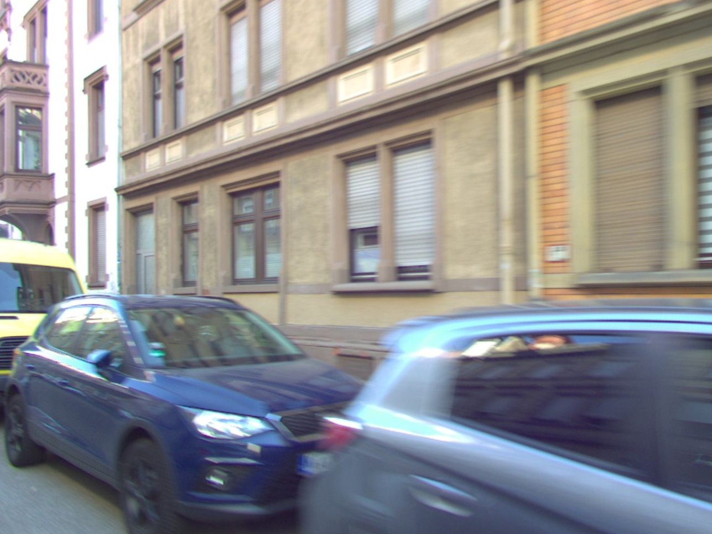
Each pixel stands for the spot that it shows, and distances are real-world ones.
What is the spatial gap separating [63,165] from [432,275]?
14.1 m

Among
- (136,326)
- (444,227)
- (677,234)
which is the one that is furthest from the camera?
(444,227)

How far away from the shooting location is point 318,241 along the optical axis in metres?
8.97

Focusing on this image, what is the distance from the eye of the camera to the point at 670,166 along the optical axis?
5233 mm

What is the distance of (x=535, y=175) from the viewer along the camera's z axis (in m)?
6.07

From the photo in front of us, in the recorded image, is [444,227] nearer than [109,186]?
Yes

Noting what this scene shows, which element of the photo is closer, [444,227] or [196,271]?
[444,227]

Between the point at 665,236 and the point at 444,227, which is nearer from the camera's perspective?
the point at 665,236

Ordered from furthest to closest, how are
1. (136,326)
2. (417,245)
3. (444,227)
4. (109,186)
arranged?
(109,186) → (417,245) → (444,227) → (136,326)

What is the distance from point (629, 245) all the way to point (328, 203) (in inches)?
183

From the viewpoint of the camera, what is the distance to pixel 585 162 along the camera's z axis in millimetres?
5801

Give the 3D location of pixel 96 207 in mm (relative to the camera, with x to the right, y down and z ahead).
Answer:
(-7021, -1566, 15706)

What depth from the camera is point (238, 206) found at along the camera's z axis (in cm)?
1137

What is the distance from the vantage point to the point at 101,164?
50.7 ft

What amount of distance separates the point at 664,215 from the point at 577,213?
0.85m

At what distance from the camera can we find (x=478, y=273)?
674cm

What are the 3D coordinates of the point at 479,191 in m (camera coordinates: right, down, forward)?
(1.53, -0.91, 6.75)

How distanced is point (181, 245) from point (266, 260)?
3.08 metres

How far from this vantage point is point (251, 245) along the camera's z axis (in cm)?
1137

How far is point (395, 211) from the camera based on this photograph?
8.00 m

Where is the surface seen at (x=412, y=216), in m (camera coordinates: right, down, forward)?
(0.81, -0.69, 7.76)

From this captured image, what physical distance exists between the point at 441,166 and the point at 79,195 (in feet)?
42.7

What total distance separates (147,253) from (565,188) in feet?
34.7
